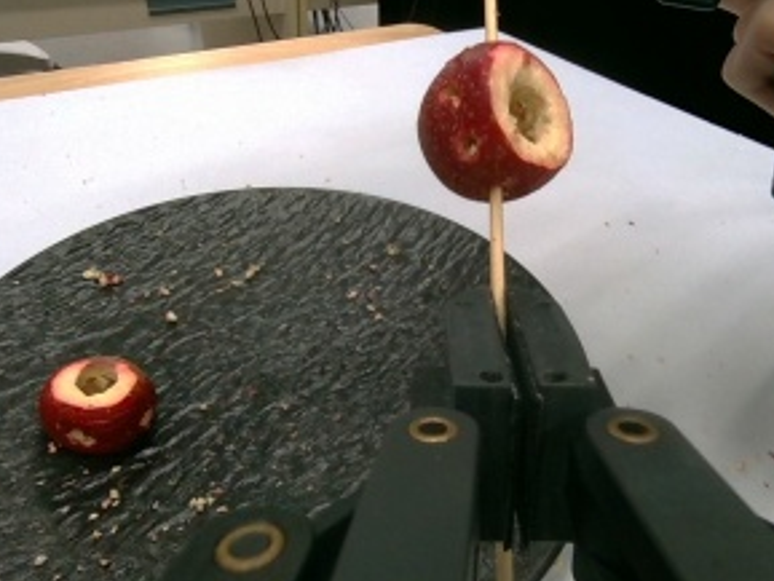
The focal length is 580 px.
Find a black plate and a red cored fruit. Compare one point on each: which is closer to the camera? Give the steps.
Black plate: at (12, 547), depth: about 13.9 cm
Red cored fruit: at (97, 392), depth: about 16.8 cm
Compare the depths: 13.9 < 16.8
Answer: black plate
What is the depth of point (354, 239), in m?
0.254
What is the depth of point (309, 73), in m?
0.433
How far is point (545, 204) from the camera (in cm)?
32.8
